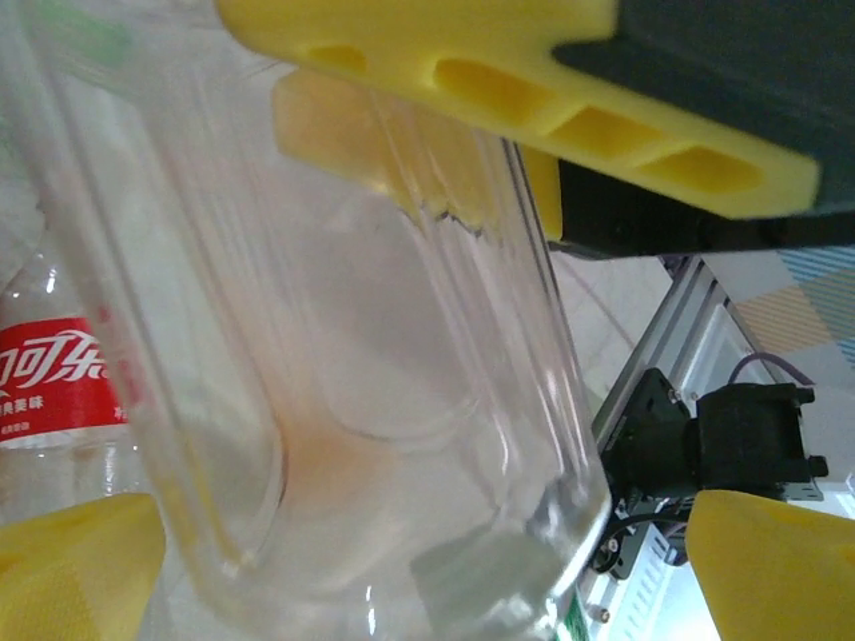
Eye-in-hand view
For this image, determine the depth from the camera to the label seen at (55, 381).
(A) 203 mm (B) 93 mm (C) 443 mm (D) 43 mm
A
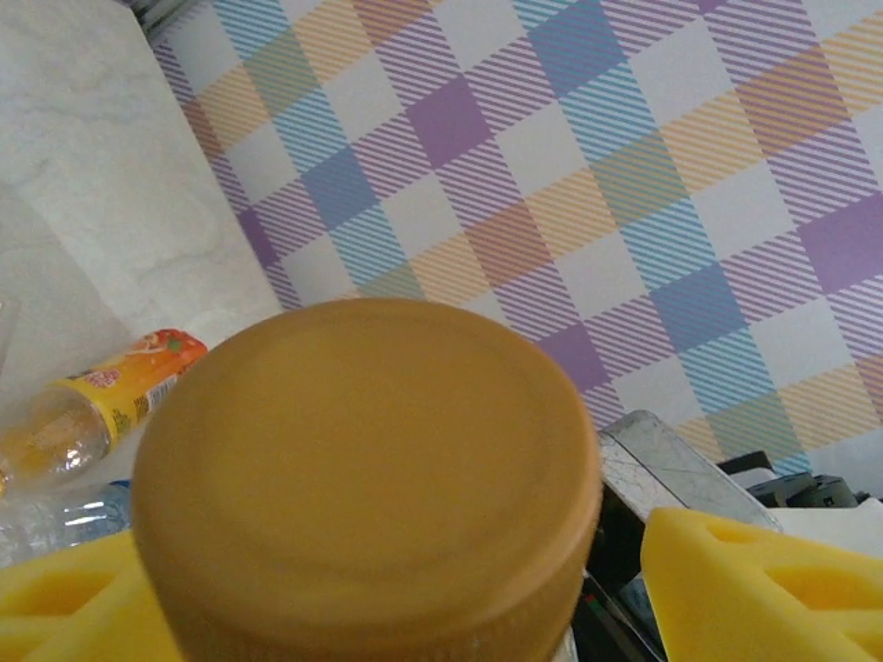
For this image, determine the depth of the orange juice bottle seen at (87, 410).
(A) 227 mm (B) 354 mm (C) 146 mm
B
